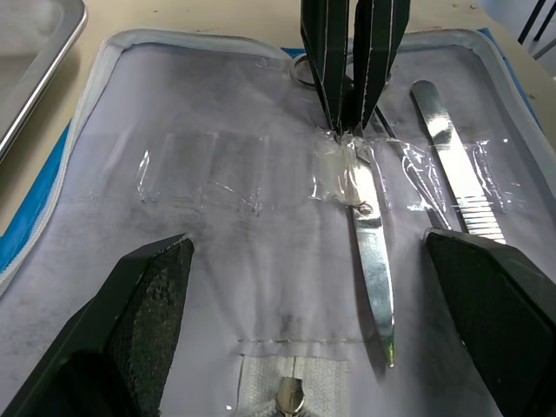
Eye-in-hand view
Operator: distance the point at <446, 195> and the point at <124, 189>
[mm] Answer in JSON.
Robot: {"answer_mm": 106}
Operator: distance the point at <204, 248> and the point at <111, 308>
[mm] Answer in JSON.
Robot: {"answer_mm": 44}
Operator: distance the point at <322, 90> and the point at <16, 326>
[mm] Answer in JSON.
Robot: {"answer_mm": 115}
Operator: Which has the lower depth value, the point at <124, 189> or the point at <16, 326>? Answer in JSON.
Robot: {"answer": "point at <16, 326>"}
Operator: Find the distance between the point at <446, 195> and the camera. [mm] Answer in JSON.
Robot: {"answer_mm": 110}
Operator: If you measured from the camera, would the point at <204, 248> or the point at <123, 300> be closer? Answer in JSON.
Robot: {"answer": "point at <123, 300>"}
